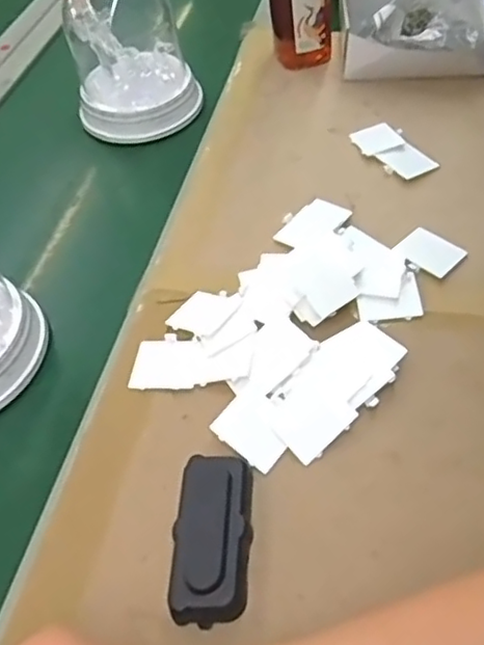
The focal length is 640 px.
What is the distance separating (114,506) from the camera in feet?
1.641

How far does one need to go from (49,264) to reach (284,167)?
1.094ft

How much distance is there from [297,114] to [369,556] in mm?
524

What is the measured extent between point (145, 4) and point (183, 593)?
0.614 metres

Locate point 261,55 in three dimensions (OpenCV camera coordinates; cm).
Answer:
(2.6, -36.8, 85.3)

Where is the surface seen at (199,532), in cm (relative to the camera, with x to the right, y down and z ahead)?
(-2.7, 13.9, 45.7)

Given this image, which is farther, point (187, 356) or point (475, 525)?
point (187, 356)

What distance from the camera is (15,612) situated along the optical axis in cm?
45.4

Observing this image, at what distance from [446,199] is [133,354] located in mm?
355

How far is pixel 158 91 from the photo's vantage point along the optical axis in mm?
758

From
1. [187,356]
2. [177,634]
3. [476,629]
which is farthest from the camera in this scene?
[187,356]

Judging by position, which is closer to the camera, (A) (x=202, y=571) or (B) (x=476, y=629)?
(B) (x=476, y=629)

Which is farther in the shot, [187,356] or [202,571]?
[187,356]

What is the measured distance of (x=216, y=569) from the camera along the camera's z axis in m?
0.440

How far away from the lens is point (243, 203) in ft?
2.218

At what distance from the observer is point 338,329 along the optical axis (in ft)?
1.840

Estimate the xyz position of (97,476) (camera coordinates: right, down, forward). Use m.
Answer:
(-0.109, 0.115, 0.518)

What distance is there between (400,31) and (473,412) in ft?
1.814

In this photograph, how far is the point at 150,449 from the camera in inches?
20.64

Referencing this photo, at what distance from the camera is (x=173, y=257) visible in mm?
649

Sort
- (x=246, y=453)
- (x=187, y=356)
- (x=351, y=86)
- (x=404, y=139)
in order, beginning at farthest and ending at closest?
(x=351, y=86) → (x=404, y=139) → (x=187, y=356) → (x=246, y=453)

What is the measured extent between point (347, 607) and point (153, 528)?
0.477 feet

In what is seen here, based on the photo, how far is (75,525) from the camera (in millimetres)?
495
